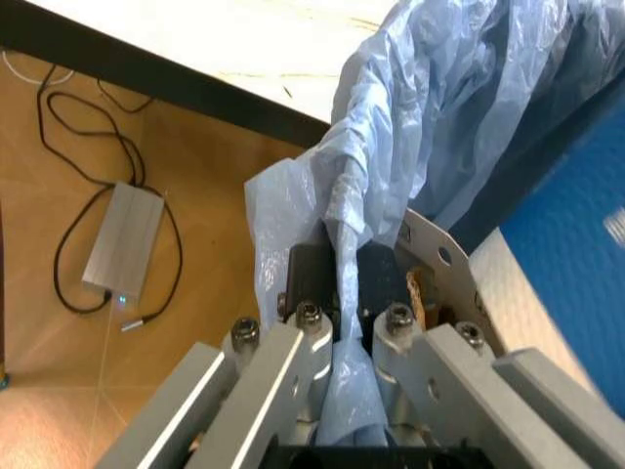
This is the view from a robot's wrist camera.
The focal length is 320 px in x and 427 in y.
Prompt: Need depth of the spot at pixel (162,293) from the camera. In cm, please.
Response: approximately 87.6 centimeters

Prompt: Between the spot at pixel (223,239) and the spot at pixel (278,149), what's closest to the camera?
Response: the spot at pixel (223,239)

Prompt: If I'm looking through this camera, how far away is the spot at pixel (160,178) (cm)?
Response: approximately 101.3 centimeters

